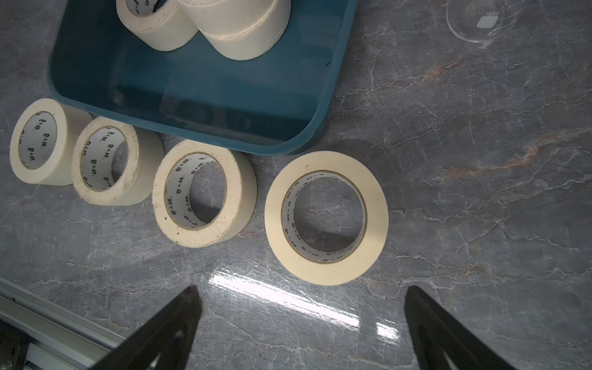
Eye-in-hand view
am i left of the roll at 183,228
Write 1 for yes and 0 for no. 0
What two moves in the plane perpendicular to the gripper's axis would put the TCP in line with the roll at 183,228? Move the gripper 12.8 cm to the left and 5.7 cm down.
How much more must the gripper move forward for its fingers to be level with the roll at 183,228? The roll at 183,228 is 11.8 cm ahead.
